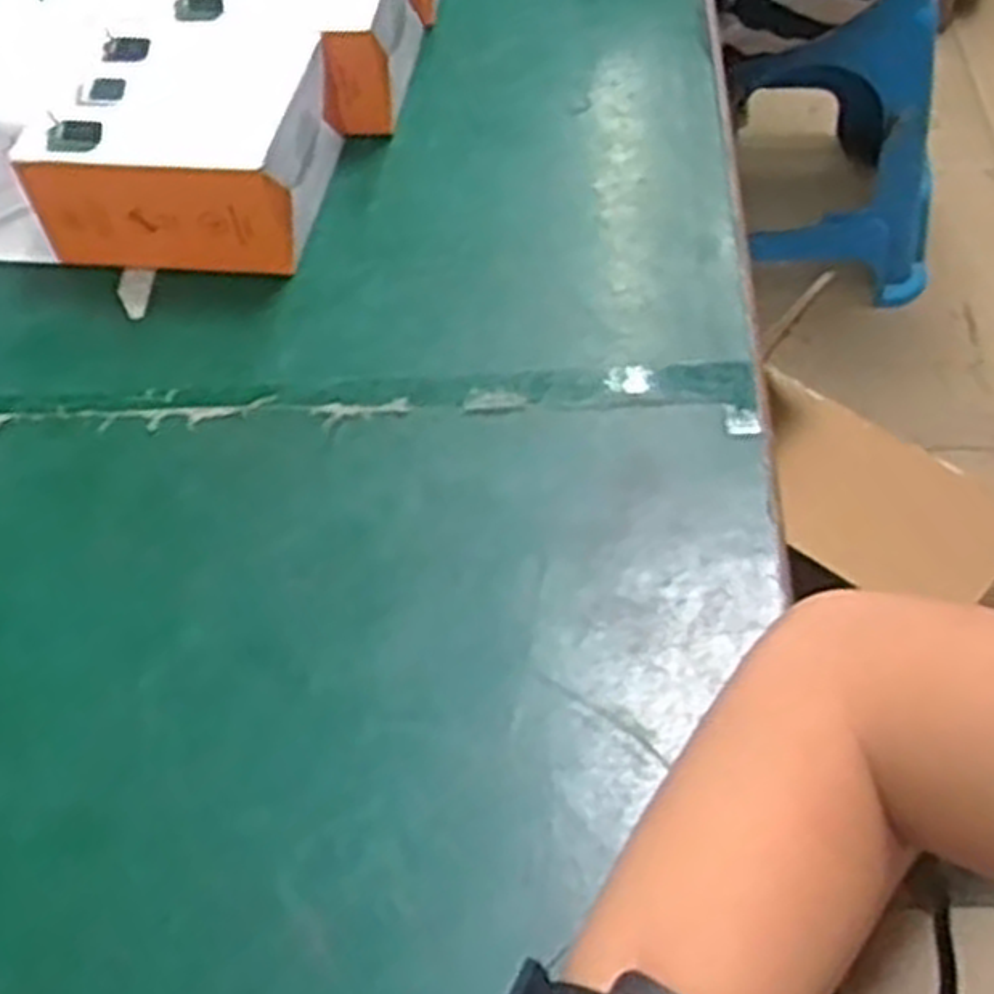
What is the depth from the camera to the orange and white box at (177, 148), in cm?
55.4
